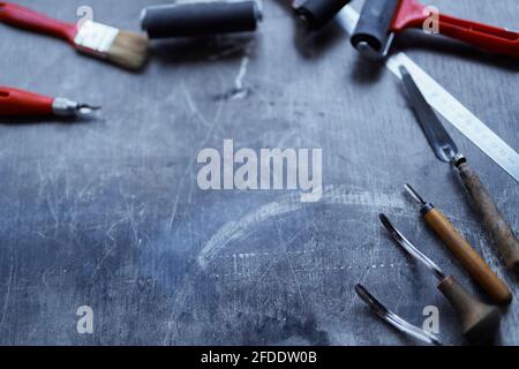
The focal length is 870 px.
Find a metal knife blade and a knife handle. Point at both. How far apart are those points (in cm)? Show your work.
Metal knife blade: at (429, 120), depth ≈ 74.9 cm
Knife handle: at (468, 257), depth ≈ 68.3 cm
Gap in the image plane ≈ 11.4 cm
Depth gap = 74.9 − 68.3 = 6.6 cm
Total distance = √(gap in the image plane² + depth gap²) = √(11.4² + 6.6²) = 13.2 cm
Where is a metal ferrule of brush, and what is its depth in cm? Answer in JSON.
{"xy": [96, 37], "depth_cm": 80.3}
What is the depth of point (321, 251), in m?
0.715
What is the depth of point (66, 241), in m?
0.731
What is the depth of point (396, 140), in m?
0.752
